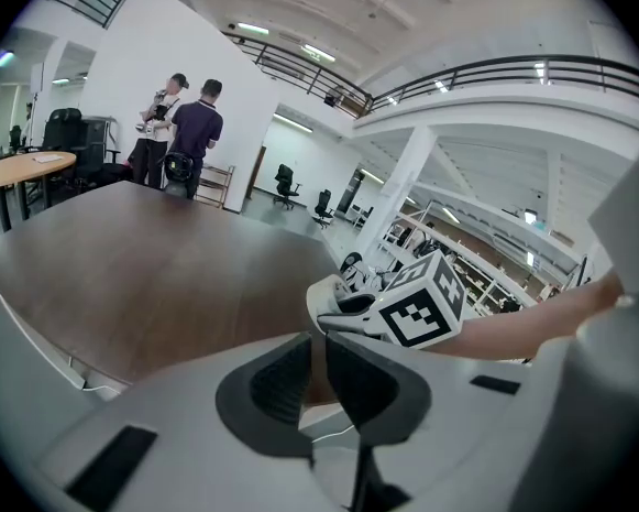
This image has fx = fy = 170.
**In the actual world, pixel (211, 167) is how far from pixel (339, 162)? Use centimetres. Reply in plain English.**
A string stretched from pixel (211, 167) to pixel (339, 162) would measure 446.2 centimetres.

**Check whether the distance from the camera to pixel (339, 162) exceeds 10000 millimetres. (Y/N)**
N

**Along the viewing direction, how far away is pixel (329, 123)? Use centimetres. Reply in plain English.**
Pixel (329, 123) has a depth from the camera of 360.2 centimetres.

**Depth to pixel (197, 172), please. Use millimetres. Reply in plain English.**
In camera coordinates, pixel (197, 172) has a depth of 1220 millimetres.

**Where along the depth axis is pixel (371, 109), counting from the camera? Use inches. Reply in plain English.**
In camera coordinates, pixel (371, 109) has a depth of 144.8 inches.

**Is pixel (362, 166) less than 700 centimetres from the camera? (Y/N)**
Y

